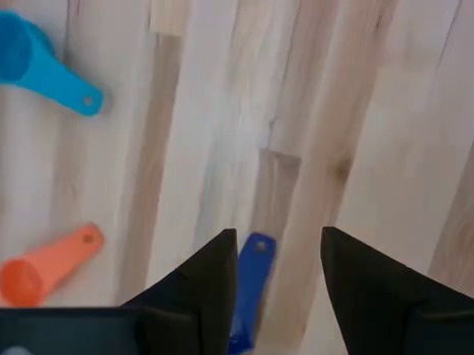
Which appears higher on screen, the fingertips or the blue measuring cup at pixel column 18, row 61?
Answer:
In the camera image, the blue measuring cup at pixel column 18, row 61 appears higher than the fingertips.
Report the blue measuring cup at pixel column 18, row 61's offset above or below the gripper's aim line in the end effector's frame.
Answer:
Shift 62 millimetres up.
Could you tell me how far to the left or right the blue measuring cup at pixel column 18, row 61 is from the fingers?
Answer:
My estimate is 241 millimetres to the left.
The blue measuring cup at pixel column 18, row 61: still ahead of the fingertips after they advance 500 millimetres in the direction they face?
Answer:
Nope
